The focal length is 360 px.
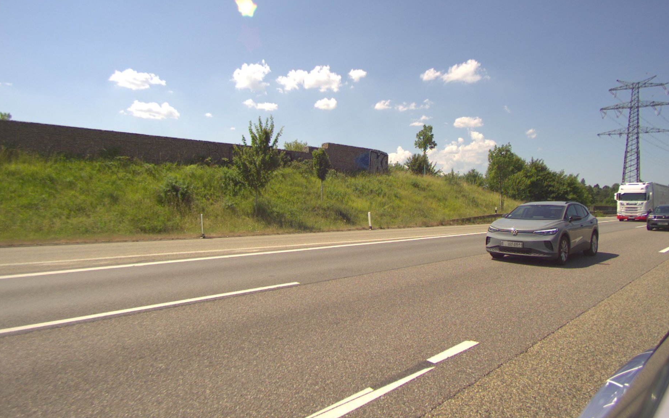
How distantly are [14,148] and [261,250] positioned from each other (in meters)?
17.5

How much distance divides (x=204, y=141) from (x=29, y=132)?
9.67 metres

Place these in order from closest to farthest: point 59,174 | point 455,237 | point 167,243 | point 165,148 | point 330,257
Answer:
point 330,257 < point 167,243 < point 455,237 < point 59,174 < point 165,148

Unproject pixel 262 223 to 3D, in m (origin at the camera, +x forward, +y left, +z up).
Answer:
(21.24, 4.29, -0.83)

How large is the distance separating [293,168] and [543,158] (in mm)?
46571

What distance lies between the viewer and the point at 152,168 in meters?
22.4

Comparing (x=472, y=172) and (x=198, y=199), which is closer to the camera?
(x=198, y=199)

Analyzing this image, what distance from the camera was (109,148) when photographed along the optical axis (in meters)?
22.0

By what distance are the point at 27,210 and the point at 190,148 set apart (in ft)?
33.6

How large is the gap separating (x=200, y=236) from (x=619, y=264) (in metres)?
14.7

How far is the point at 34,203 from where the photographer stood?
1695 cm

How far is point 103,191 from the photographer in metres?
19.3

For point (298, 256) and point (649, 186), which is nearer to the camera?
point (298, 256)

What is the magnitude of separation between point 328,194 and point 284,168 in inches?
182

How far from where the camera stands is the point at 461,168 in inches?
2032

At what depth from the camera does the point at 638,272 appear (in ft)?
26.5

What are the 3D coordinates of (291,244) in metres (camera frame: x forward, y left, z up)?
(12.94, 1.55, -1.22)

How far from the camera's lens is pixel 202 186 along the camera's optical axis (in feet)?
74.4

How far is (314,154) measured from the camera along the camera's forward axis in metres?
24.8

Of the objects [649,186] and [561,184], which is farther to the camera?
[561,184]

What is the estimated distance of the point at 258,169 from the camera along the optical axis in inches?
830

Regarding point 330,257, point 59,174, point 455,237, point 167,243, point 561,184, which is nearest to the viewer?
point 330,257

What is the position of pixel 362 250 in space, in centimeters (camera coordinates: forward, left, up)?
(1130, -87, -125)
